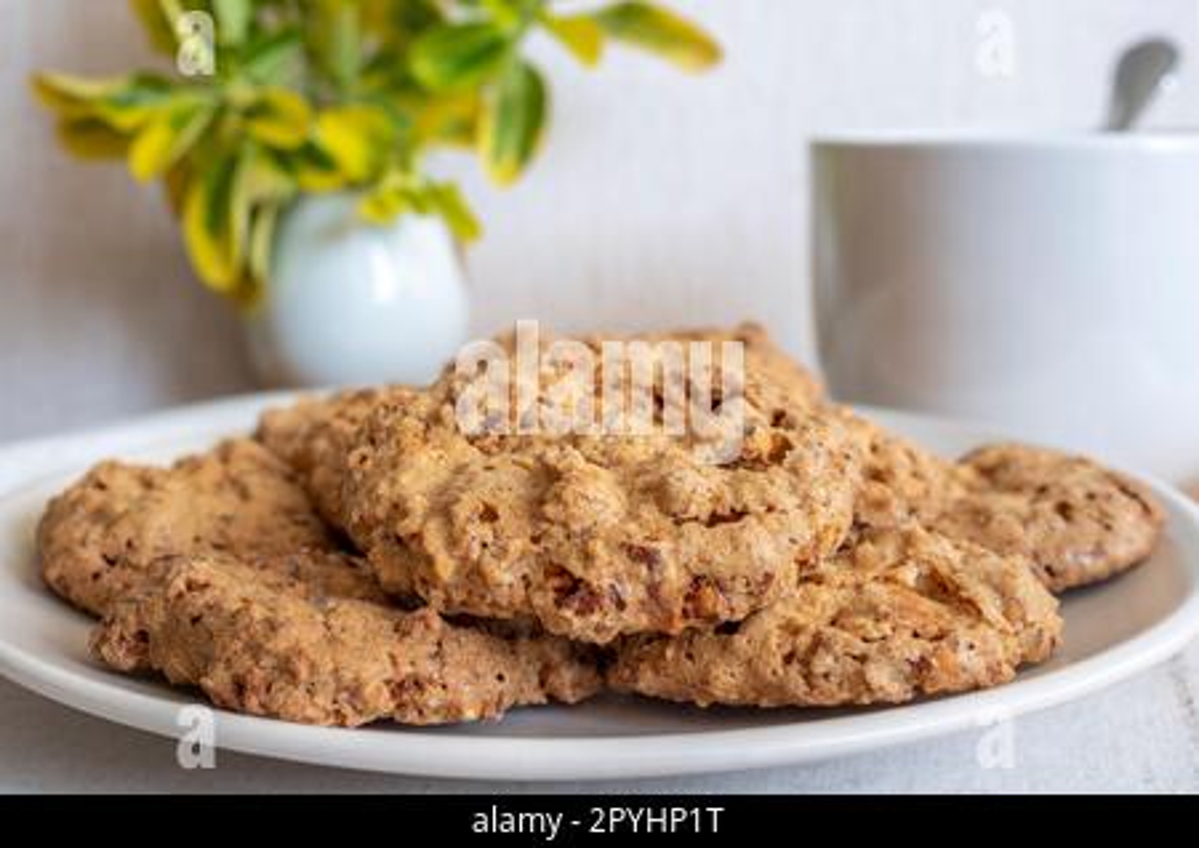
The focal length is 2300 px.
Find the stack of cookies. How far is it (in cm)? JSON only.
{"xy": [582, 558], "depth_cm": 31.7}
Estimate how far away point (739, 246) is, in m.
0.64
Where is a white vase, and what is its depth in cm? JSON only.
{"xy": [358, 300], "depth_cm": 56.6}
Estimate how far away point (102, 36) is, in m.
0.62
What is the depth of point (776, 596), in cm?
32.3
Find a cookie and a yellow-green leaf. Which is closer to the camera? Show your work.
Cookie: at (326, 652), depth ≈ 31.8 cm
Yellow-green leaf: at (214, 225), depth ≈ 56.0 cm
Compare the depths: 31.8 < 56.0
Closer: cookie
